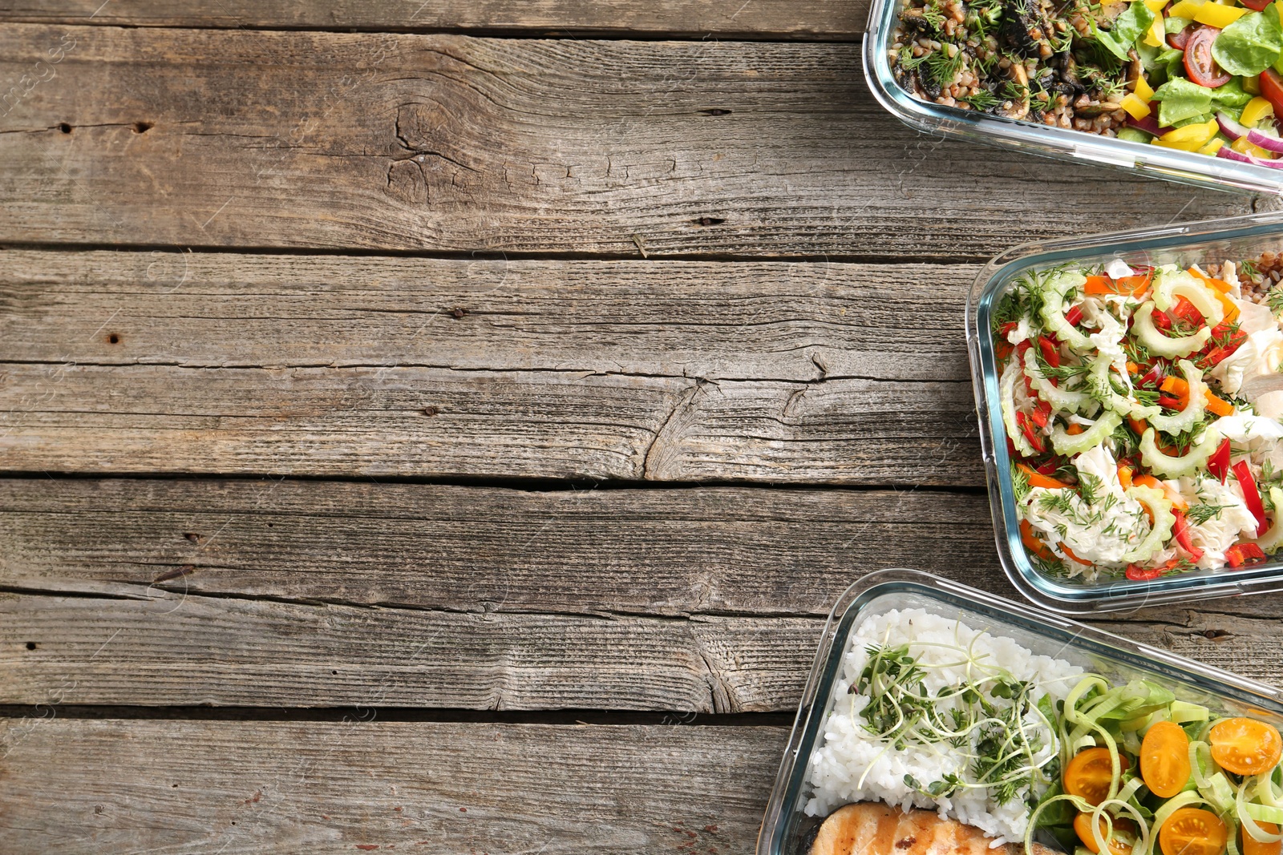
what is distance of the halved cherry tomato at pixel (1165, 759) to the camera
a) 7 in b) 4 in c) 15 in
c

